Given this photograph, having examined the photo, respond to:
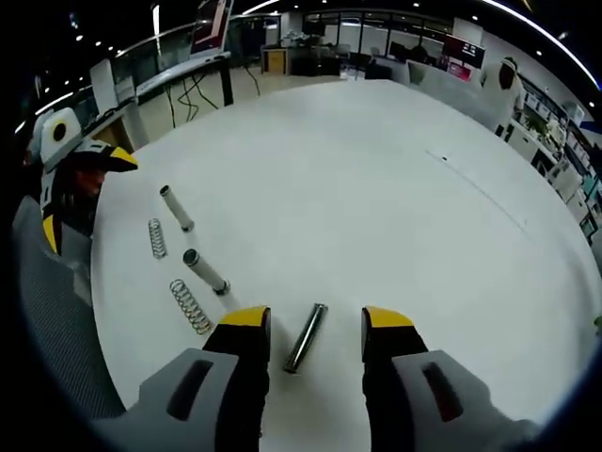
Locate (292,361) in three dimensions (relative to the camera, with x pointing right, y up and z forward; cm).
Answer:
(-1.1, -9.6, 11.5)

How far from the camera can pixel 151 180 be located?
255mm

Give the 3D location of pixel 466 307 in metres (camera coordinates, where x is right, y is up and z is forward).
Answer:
(0.153, -0.082, 0.135)

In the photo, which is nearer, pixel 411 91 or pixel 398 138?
pixel 398 138

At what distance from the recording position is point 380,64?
2804 millimetres

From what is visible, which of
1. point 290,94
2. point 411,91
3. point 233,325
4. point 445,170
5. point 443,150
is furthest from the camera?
point 411,91

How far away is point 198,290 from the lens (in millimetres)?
151

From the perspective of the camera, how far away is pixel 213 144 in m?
0.309

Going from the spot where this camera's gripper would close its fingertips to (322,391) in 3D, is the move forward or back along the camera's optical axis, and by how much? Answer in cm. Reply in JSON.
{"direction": "back", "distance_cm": 2.1}

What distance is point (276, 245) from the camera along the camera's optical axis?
0.599 ft

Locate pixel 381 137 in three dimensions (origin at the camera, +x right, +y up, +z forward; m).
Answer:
(0.133, 0.155, 0.323)

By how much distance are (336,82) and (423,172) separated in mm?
575

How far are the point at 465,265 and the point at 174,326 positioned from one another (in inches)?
11.56

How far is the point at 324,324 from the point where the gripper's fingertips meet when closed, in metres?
0.021

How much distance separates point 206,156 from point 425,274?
34.2cm

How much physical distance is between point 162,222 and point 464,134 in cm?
73.0

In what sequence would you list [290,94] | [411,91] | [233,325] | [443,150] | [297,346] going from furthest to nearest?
[411,91], [290,94], [443,150], [297,346], [233,325]

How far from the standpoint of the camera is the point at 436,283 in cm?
15.4

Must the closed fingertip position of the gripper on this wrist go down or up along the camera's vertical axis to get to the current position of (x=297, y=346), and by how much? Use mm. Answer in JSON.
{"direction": "down", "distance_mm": 26}

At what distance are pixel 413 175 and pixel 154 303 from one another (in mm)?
355

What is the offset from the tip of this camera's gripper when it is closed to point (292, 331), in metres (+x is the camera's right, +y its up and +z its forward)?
(-0.016, -0.020, 0.009)

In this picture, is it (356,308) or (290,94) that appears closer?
(356,308)

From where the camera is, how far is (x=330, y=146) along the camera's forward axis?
295mm

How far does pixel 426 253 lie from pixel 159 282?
271 millimetres

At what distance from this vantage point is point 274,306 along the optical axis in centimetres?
14.7

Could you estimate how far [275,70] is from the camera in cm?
361.4

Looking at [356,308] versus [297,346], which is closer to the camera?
[297,346]
